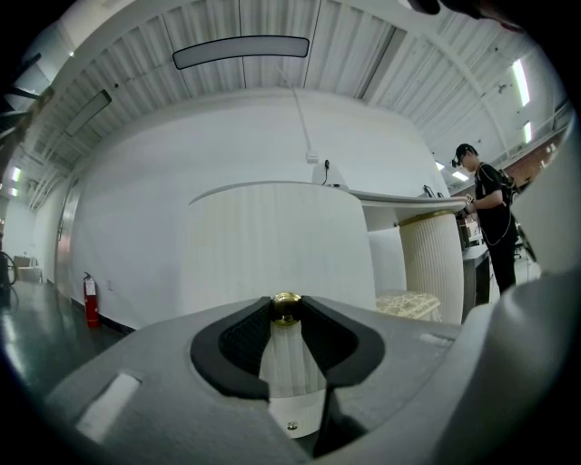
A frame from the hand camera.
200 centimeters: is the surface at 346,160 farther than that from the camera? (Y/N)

N.

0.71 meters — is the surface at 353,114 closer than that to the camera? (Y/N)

N.

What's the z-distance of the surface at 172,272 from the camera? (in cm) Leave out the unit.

71

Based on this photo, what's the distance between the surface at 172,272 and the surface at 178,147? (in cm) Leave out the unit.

105

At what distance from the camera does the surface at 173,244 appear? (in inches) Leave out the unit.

29

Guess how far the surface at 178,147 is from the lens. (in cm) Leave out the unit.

91

